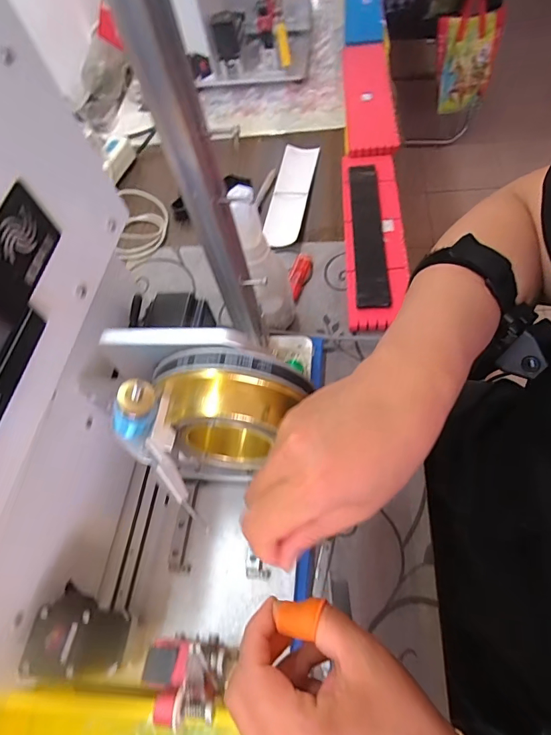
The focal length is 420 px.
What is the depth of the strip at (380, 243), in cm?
58.0
